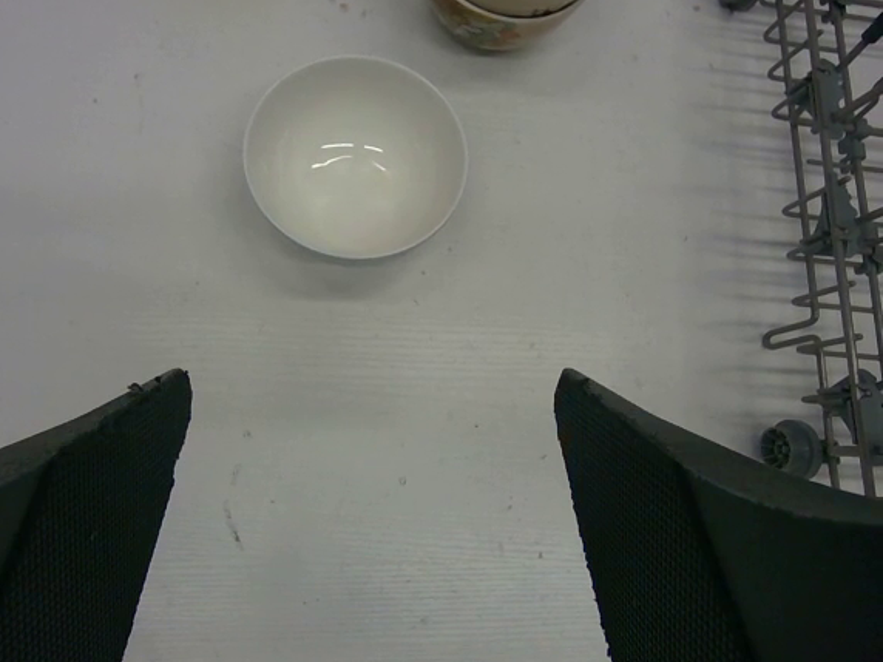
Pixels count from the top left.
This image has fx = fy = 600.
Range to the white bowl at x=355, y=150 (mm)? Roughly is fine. 381
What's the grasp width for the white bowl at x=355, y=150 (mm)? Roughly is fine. 120
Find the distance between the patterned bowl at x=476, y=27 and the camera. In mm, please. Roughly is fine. 365
